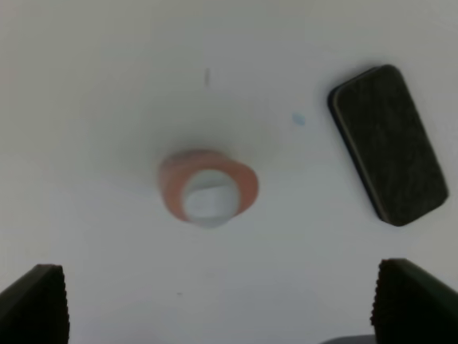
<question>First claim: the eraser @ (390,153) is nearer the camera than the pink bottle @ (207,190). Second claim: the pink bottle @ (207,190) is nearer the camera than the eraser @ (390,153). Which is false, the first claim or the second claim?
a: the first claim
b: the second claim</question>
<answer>a</answer>
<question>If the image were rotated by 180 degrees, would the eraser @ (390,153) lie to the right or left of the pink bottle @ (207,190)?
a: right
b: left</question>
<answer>b</answer>
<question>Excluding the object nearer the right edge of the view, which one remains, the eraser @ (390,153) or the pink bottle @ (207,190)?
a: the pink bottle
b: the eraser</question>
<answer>a</answer>
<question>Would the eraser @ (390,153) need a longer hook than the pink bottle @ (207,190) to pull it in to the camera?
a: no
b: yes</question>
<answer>b</answer>
